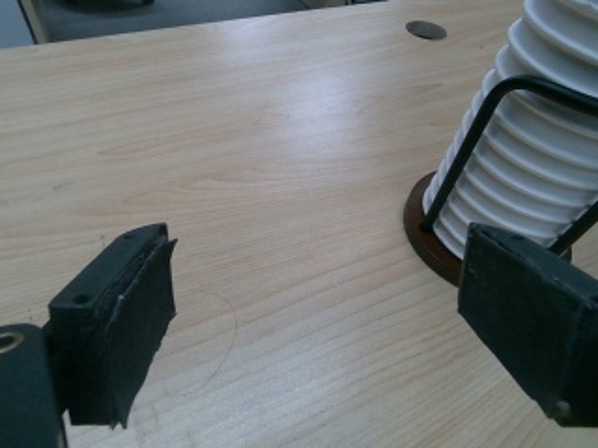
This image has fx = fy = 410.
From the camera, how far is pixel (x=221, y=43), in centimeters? 41.6cm
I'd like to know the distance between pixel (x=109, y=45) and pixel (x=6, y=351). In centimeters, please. 41.3cm
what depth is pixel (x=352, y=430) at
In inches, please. 7.7in
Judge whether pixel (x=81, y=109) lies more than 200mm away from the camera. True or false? True
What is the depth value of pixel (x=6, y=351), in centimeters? 5.8cm
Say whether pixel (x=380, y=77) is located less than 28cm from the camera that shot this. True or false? False
